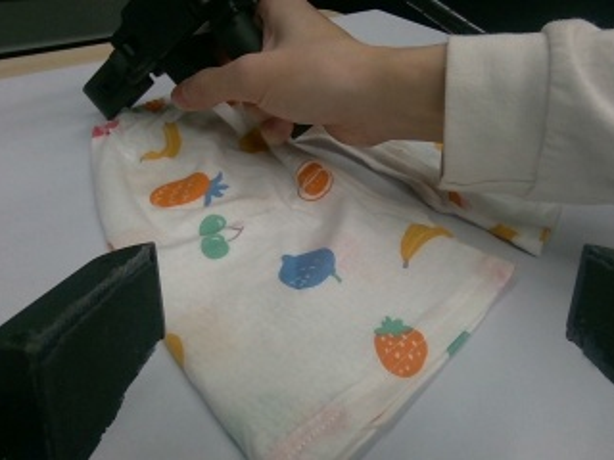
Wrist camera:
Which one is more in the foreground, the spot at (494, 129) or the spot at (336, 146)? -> the spot at (494, 129)
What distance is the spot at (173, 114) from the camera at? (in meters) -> ~0.300 m
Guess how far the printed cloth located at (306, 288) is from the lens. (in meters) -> ~0.196 m
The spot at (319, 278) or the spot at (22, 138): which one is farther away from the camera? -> the spot at (22, 138)
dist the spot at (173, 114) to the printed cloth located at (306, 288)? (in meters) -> ~0.178 m
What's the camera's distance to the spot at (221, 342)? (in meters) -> ~0.174 m
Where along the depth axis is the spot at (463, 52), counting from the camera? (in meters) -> ~0.194 m
